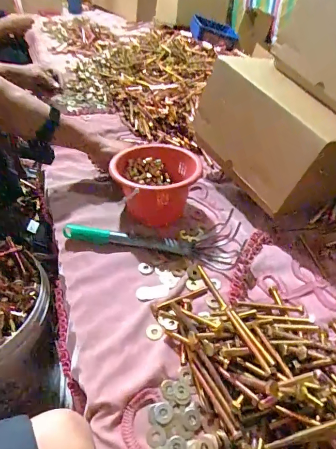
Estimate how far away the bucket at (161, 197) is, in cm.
73.1
